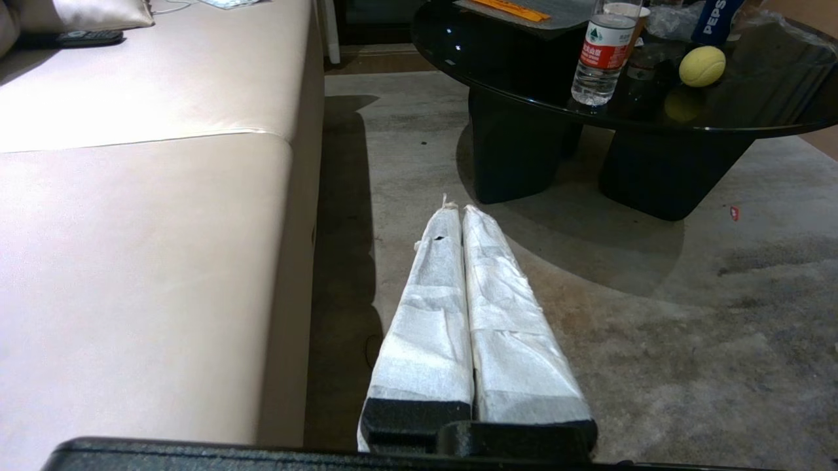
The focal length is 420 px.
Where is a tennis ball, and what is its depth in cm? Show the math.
Location: (702, 64)
Opposite edges: (694, 49), (711, 83)
Apparent size = sqrt((711 - 694)^2 + (83 - 49)^2) = 38 px
Actual size ≈ 6.3 cm
Distance from the camera = focal length * actual size / apparent size = 420 * 6.3 / 38 = 69.6 cm
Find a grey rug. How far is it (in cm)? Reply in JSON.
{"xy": [691, 303], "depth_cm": 92.3}
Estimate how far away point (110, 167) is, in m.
0.541
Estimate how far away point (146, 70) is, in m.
0.752
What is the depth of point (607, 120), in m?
0.639
